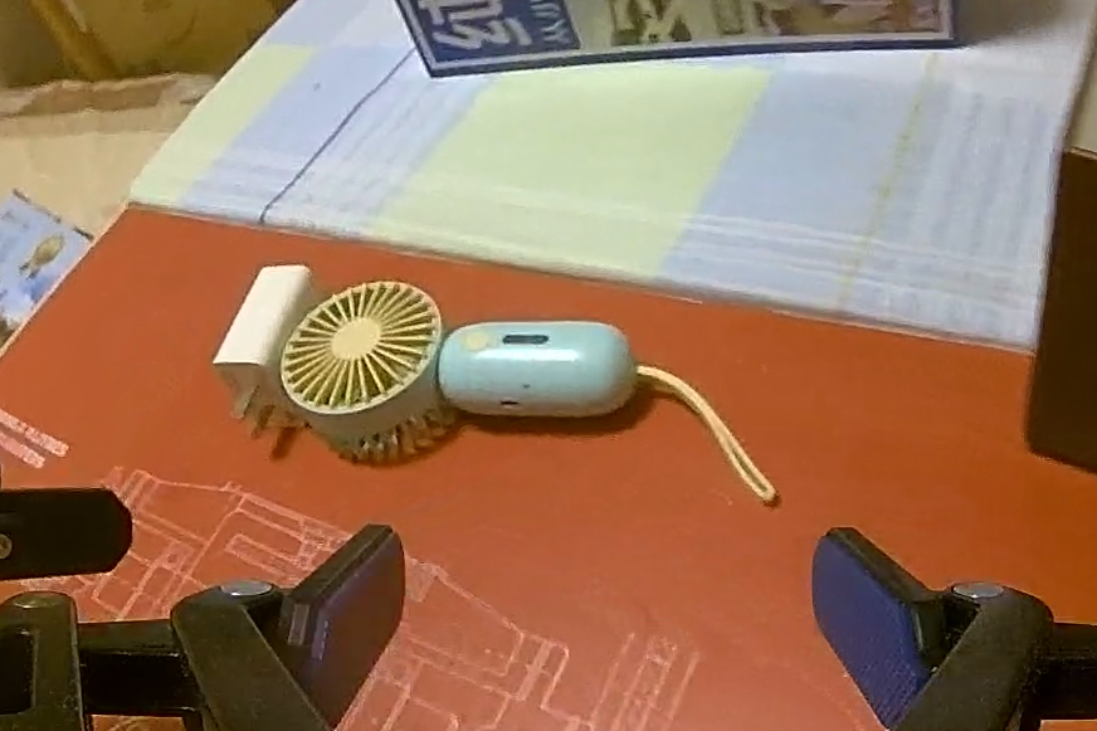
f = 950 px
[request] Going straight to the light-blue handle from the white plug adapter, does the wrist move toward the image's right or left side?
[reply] right
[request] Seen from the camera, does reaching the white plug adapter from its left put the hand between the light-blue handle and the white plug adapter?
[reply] no
